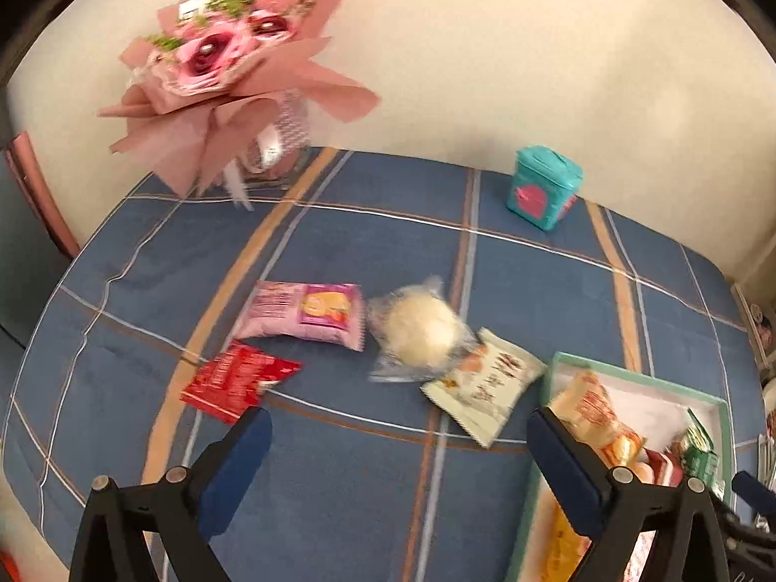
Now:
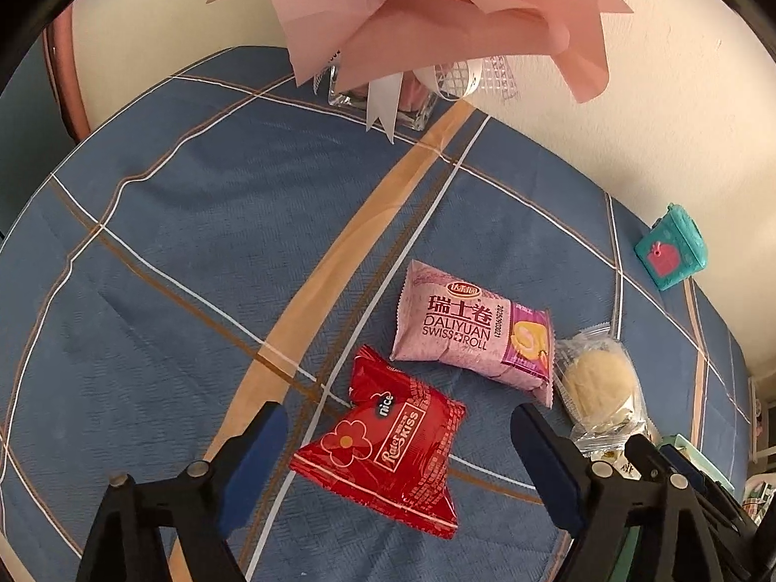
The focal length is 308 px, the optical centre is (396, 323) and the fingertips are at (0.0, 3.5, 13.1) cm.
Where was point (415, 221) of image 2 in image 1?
[269, 256]
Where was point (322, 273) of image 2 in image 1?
[213, 305]
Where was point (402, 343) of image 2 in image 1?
[242, 328]
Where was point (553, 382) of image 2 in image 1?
[363, 330]
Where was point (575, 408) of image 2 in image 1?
[392, 347]
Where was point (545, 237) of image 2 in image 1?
[382, 229]
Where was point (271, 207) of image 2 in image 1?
[187, 275]
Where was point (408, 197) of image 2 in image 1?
[266, 242]
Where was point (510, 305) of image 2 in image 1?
[305, 286]
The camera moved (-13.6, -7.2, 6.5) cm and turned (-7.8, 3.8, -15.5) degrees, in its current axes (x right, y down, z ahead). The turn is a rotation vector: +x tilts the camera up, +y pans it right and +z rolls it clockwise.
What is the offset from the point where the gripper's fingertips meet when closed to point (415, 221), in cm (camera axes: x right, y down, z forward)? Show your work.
In image 1: (269, 256)
Lens distortion: too large to triangulate
Estimated depth ≈ 20.9 cm
Right of the camera ≈ 1.3 cm
Down from the camera ≈ -7.2 cm
From the fingertips = (right, down, depth) - fingertips = (1.3, -7.2, 20.9) - (0.0, 3.5, 13.1) = (1.3, -10.7, 7.8) cm
Between the fingers? no
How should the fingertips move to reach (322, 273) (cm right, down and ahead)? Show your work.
In image 1: (213, 305)
Lens distortion: too large to triangulate
Estimated depth ≈ 17.7 cm
Right of the camera = (x - centre x) × depth / focal length = (322 - 396) × 17.7 / 308 = -4.3 cm
Down from the camera = (y - centre y) × depth / focal length = (273 - 323) × 17.7 / 308 = -2.9 cm
From the fingertips = (right, down, depth) - fingertips = (-4.3, -2.9, 17.7) - (0.0, 3.5, 13.1) = (-4.3, -6.4, 4.6) cm
Between the fingers? no
